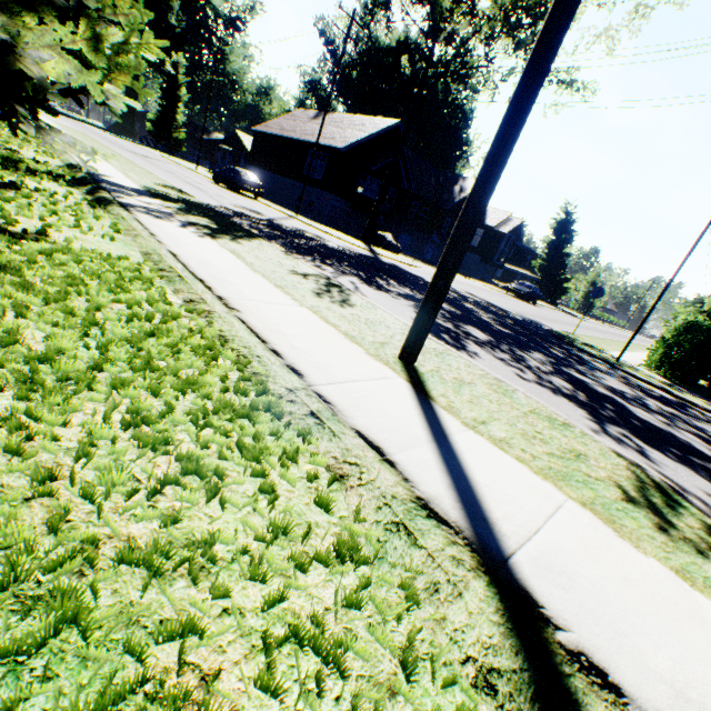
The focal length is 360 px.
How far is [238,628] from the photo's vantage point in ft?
3.91

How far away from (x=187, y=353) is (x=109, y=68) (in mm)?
3180

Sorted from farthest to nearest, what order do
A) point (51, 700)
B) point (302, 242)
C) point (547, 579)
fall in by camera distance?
point (302, 242)
point (547, 579)
point (51, 700)

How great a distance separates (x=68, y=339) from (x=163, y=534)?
151cm

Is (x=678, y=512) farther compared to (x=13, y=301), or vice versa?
(x=678, y=512)

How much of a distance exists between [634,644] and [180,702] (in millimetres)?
1858

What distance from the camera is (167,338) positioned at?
106 inches

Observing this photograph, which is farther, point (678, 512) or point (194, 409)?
point (678, 512)

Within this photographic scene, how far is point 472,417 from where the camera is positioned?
3281 millimetres

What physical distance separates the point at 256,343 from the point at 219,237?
4.87 metres

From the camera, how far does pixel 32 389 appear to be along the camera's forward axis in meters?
1.79

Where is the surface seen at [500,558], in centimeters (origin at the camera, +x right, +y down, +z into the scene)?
(72, 101, 177)

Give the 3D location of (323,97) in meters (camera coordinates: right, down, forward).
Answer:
(-4.93, -40.23, 55.38)

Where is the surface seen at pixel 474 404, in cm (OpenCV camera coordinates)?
(121, 50, 359)

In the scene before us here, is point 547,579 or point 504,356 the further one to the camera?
point 504,356

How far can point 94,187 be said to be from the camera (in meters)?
7.11

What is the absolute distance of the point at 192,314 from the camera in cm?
339

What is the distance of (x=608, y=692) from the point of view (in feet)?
4.38

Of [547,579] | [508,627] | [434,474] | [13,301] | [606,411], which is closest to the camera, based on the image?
[508,627]

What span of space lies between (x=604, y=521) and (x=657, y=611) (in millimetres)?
663

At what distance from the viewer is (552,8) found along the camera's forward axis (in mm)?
2945

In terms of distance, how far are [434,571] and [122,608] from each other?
3.90ft

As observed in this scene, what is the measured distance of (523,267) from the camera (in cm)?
6269
